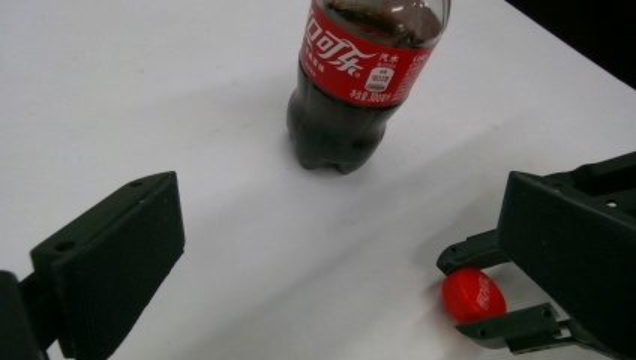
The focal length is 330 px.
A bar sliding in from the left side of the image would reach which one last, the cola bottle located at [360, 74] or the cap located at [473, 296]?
The cap
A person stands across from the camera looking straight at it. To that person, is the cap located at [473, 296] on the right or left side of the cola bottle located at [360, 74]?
Left
